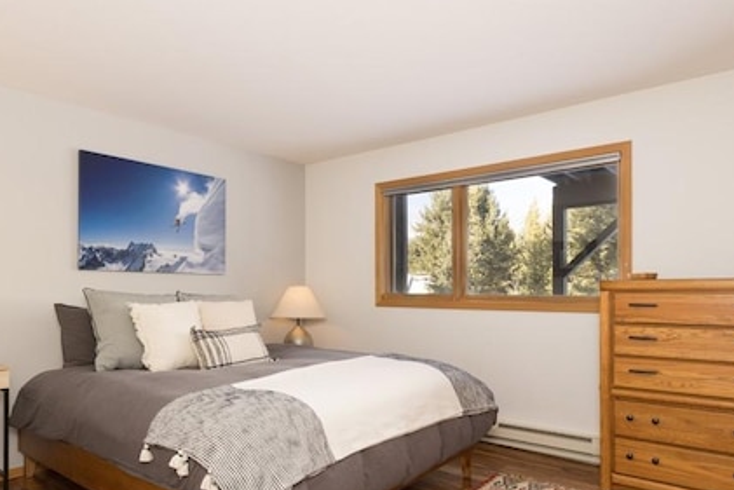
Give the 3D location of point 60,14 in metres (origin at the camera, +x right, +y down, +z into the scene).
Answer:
(-1.34, -0.99, 2.26)

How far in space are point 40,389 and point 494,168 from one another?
327 cm

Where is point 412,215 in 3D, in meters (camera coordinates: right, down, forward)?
(0.36, -0.23, 4.54)

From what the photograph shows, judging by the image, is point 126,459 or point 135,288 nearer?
point 126,459

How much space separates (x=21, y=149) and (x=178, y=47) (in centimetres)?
129

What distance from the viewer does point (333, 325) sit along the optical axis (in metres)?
4.79

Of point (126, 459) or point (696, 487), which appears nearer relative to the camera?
point (126, 459)

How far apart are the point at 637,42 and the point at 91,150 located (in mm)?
3194

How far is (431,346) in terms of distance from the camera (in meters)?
4.21

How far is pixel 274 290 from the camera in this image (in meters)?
4.69

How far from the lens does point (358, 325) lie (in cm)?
464

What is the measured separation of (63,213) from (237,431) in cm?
223

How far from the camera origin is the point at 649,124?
3.44 m

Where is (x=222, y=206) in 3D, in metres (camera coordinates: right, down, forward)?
(-1.19, -0.30, 4.26)

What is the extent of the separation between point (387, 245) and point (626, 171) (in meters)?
1.83

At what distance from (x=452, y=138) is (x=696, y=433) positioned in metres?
2.50

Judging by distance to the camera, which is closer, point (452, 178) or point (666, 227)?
point (666, 227)

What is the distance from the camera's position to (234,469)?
1.71 m

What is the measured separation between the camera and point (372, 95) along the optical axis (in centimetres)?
335

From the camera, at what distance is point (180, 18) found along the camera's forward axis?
7.69 feet

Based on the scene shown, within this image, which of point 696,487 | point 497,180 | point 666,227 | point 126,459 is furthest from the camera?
point 497,180

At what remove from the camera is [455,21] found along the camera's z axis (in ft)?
8.24

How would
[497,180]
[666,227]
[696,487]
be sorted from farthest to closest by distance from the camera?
[497,180] → [666,227] → [696,487]
